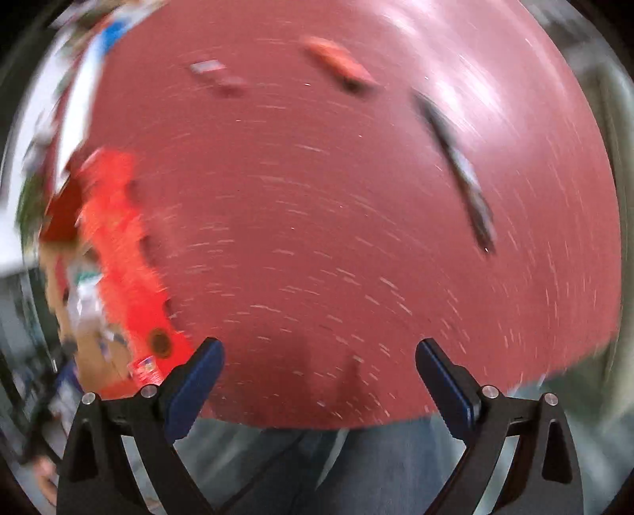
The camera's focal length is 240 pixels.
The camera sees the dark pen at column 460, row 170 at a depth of 6 inches.
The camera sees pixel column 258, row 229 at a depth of 8 inches.
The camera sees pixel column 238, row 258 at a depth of 8 inches.
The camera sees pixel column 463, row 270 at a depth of 7 inches.
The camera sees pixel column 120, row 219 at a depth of 7 inches.
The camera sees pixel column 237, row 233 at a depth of 8 inches.
